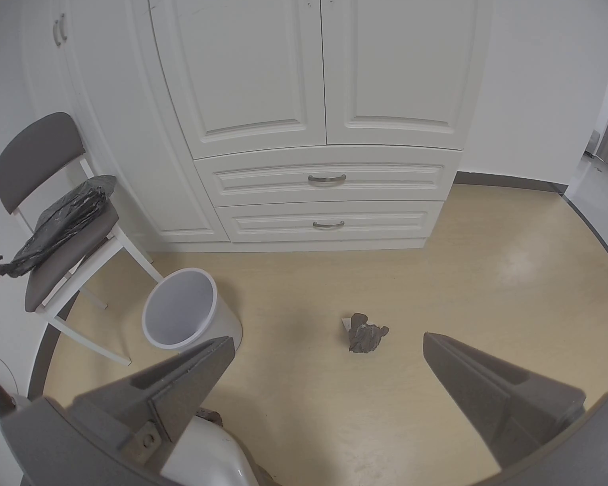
Operator: In this picture, how far from the camera is the surface at [399, 194]?
Robot: 59.1 cm
Operator: From the camera, how far is the surface at [330, 243]?
Robot: 79.9 cm
Operator: Give the depth of the surface at [270, 342] relative to the camera.
Robot: 62.0 cm
Operator: Give the 3D distance separating the surface at [330, 243] and the surface at [281, 316].
Robot: 33.1 cm
Operator: Which is the far one, the surface at [238, 400] or the surface at [281, 316]?
Robot: The surface at [281, 316]
Operator: How far into the scene is the surface at [430, 297], counting from the camera?
Robot: 64.2 cm
